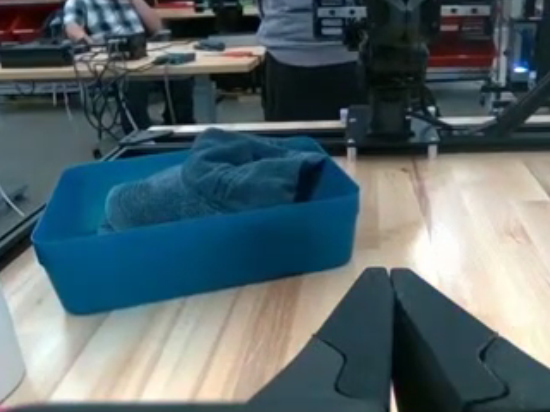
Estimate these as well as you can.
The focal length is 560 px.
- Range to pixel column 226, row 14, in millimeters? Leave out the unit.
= 3528
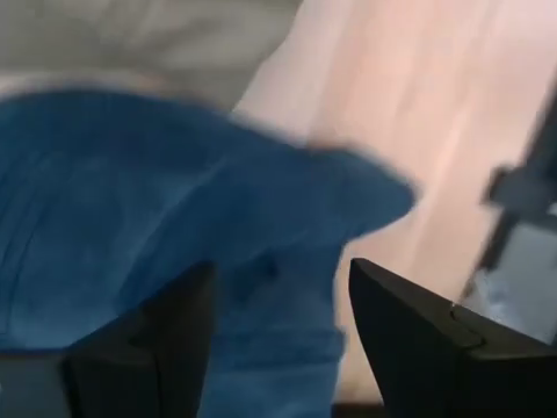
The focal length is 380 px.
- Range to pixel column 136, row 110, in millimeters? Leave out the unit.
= 154
